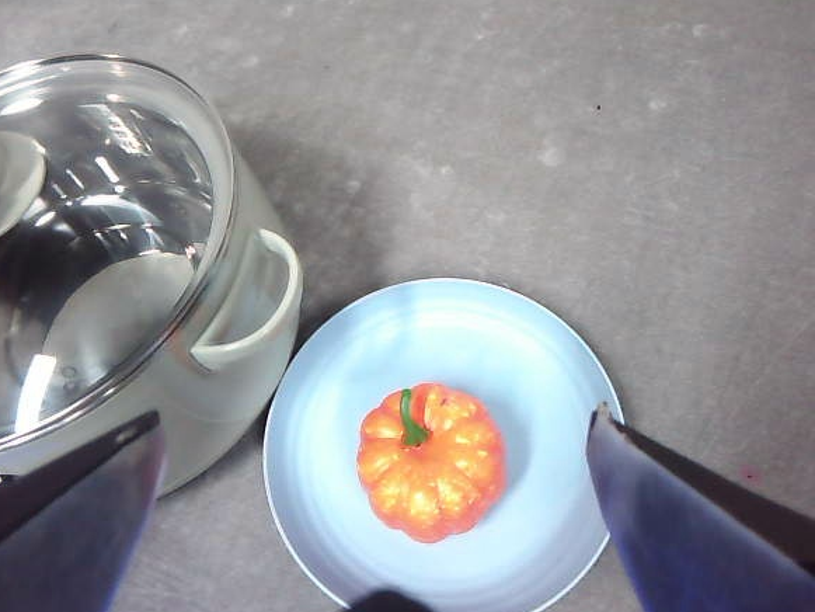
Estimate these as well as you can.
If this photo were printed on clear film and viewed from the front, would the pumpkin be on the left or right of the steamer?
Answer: Right.
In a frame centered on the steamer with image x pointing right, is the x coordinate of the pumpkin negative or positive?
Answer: Positive.
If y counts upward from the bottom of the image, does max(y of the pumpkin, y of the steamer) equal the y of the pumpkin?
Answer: No.
